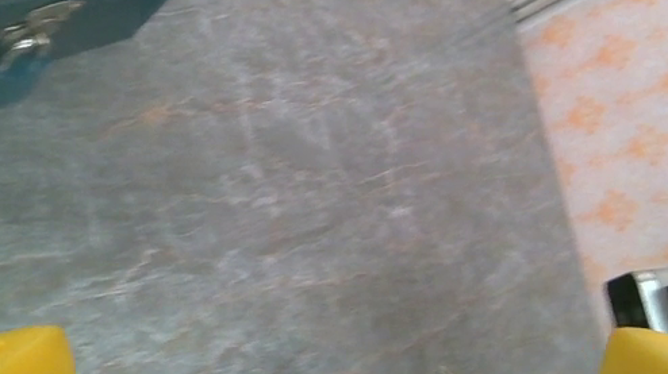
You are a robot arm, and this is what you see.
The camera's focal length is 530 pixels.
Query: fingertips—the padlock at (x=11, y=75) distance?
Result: roughly 18.3 centimeters
